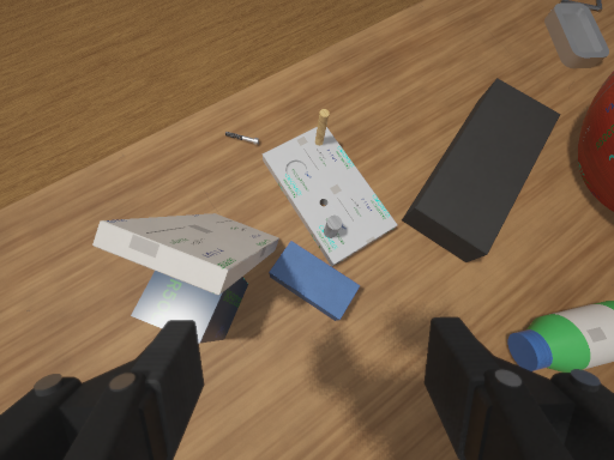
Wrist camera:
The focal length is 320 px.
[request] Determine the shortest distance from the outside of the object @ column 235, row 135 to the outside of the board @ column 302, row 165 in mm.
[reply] 16 millimeters.
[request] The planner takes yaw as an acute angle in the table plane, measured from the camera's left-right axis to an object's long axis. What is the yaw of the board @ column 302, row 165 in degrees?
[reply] 58 degrees.
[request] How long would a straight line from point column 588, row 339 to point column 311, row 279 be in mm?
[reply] 216 millimeters.
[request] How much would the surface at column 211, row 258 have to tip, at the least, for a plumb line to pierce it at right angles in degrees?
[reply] 65 degrees.
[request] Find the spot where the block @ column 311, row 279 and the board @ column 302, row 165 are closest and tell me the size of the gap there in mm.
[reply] 6 millimeters.
